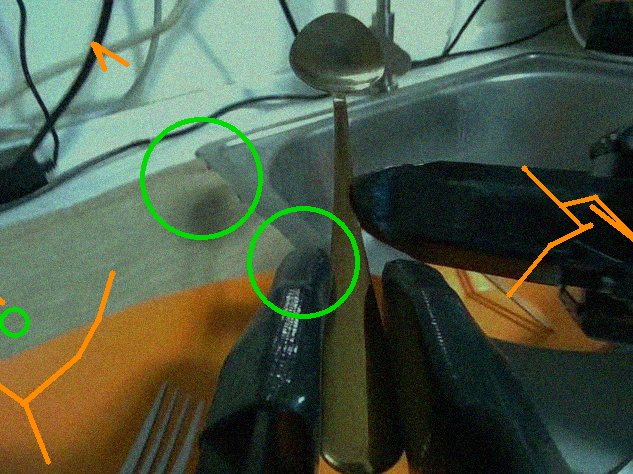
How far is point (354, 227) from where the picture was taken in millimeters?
It's roughly 126 millimetres from the lens.
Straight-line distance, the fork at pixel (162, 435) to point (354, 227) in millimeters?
roughly 118 millimetres
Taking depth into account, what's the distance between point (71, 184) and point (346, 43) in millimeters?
Around 319 millimetres, point to point.
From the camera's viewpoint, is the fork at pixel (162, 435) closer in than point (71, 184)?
yes
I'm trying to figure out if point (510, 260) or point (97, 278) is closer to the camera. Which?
Point (510, 260) is in front.
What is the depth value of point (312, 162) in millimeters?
Close to 449 millimetres.
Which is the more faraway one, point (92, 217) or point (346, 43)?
Point (92, 217).
